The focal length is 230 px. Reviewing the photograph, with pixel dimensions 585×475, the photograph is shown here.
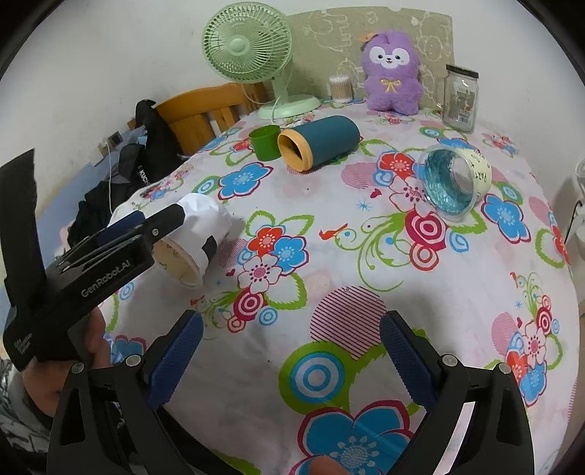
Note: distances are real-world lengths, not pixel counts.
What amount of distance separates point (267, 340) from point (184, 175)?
0.370 metres

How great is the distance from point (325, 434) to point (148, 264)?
0.511 feet

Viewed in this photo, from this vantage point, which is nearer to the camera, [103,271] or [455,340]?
[103,271]

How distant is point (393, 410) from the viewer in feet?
0.364

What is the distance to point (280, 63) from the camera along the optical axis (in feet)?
1.198

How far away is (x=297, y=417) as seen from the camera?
0.405 feet

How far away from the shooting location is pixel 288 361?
0.498 feet

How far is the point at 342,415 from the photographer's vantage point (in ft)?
0.387

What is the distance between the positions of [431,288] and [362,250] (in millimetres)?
73

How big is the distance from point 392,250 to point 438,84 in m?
0.525

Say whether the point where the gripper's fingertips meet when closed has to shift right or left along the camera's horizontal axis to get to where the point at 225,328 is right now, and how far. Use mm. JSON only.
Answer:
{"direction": "left", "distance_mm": 57}

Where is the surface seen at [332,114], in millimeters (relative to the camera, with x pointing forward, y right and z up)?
(440, 96, 308)

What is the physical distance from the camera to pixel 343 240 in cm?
21.0

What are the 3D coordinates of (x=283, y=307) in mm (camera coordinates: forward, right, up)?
(181, -6, -47)

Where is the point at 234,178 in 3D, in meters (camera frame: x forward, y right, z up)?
(0.334, -0.088, 0.113)

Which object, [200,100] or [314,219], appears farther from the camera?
[200,100]

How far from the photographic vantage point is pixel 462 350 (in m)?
0.120

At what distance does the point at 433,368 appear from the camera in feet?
0.203

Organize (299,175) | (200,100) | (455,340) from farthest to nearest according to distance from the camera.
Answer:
(200,100) > (299,175) > (455,340)

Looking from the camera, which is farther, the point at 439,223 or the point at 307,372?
the point at 439,223

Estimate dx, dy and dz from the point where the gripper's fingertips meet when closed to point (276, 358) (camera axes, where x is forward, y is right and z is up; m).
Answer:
(0.026, -0.012, -0.044)

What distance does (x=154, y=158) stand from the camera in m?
0.803

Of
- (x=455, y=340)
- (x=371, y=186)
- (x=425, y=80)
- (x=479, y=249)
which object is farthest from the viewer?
(x=425, y=80)

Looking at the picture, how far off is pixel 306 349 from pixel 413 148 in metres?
0.329

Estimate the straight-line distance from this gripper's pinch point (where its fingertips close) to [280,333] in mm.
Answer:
49

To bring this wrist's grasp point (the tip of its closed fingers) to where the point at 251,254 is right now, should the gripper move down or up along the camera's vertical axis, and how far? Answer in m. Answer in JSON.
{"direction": "up", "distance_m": 0.032}

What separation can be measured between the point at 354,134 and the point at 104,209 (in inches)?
42.66
